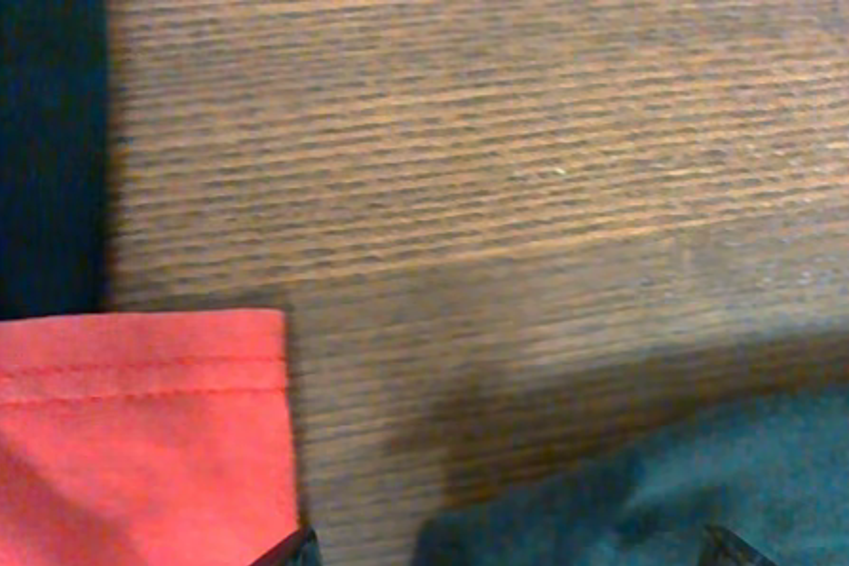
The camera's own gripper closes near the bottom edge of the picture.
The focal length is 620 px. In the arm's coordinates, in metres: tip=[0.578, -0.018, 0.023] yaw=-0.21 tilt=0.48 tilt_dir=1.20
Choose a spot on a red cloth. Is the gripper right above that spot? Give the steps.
Red cloth: at (101, 445)
Where the gripper would land: (499, 524)
Error right in the image ≈ -0.071 m
Error up in the image ≈ 0.016 m
Image right, in the arm's axes = (cos(yaw), sin(yaw)) = (cos(-0.21), sin(-0.21)) = (0.978, -0.208)
Image up, in the arm's axes = (-sin(yaw), cos(yaw)) = (0.208, 0.978)
Move = error right * image right + error up * image up = -0.071 * (0.978, -0.208) + 0.016 * (0.208, 0.978) = (-0.066, 0.030) m
Goal = tip + move = (0.578, -0.018) + (-0.066, 0.030) = (0.512, 0.012) m
Distance to move = sqrt((-0.066)^2 + 0.030^2) = 0.072 m
Lined up (within 0.02 m)? 0.072 >= 0.02, so no
